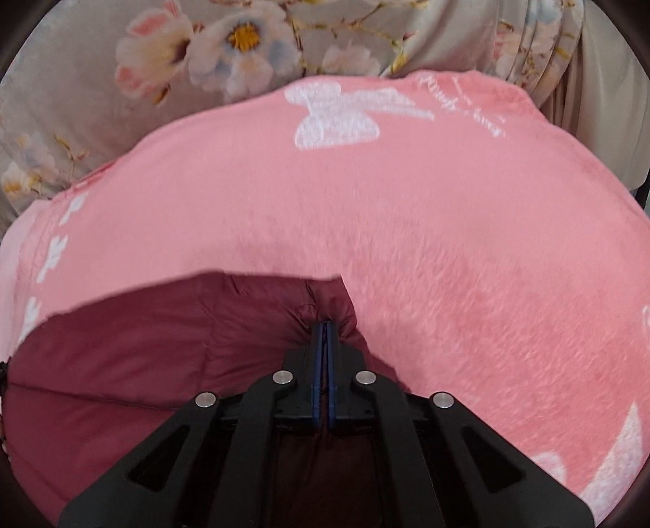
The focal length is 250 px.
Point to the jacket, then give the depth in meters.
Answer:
[141, 358], 0.129 meters

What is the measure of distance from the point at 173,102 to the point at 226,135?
0.219 metres

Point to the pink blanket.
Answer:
[447, 243]

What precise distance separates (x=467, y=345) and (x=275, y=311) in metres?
0.116

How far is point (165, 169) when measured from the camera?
294mm

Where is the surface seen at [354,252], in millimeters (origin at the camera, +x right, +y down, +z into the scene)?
(20, -8, 170)

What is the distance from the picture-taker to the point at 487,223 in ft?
0.550

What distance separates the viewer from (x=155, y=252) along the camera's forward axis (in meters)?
0.207

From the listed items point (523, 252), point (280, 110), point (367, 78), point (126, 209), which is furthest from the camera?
point (367, 78)

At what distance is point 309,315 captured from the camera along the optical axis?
0.139 m

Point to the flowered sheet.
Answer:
[100,106]

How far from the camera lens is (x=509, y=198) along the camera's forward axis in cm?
18.2

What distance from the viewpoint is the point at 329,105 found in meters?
0.347

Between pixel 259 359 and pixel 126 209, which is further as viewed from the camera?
pixel 126 209

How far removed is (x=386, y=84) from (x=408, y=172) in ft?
1.128

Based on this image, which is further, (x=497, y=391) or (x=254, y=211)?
(x=254, y=211)

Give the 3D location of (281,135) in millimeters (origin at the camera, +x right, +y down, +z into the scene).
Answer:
(-56, -168, 292)

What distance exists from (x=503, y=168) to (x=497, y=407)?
23.9 centimetres

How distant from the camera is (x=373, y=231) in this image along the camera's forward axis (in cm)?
17.8

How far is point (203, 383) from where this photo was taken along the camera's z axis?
0.398 feet
